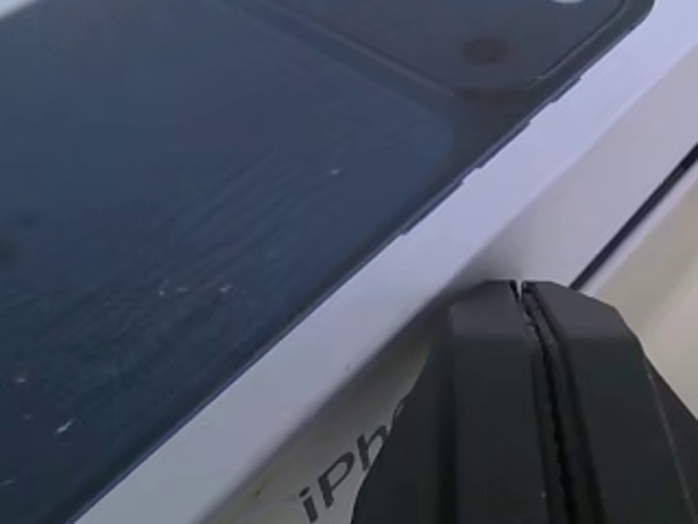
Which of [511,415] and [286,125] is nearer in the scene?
[511,415]

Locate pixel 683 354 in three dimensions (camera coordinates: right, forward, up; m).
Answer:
(0.060, 0.148, -0.017)

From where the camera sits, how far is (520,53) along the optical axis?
0.381 feet

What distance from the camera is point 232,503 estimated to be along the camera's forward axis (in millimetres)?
82

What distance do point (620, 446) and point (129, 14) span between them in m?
0.100

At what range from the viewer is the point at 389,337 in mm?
89

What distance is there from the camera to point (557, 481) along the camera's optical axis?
0.064m

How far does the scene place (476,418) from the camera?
0.219 ft

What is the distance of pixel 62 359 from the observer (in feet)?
0.301

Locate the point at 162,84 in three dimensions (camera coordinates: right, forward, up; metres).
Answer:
(-0.025, 0.120, 0.024)

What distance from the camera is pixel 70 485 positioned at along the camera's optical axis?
0.272 ft

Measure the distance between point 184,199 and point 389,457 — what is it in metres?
0.049

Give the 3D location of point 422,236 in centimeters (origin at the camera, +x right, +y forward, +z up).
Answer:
(0.8, 9.7, 0.3)

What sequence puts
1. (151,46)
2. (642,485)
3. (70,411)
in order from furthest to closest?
(151,46) → (70,411) → (642,485)

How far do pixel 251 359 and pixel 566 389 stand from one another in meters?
0.034

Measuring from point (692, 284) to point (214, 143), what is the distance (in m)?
0.095

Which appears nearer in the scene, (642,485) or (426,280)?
(642,485)

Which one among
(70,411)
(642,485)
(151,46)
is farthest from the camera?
(151,46)

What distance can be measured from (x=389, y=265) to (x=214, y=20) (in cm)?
5.5

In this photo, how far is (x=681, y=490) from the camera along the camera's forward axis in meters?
0.061

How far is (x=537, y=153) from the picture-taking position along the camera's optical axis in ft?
0.339

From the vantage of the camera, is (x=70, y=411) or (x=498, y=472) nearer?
(x=498, y=472)

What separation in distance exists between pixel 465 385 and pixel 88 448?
38 millimetres
